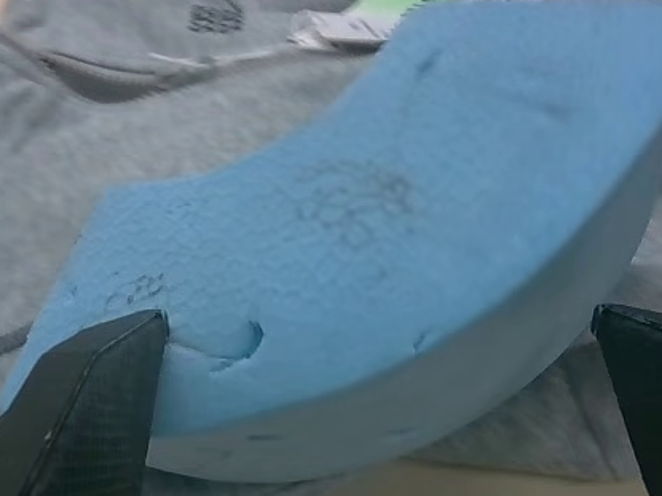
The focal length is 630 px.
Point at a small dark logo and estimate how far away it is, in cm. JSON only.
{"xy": [206, 18], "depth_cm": 27.0}
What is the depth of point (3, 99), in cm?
21.8
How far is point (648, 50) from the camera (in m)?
0.097
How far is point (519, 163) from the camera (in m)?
0.091
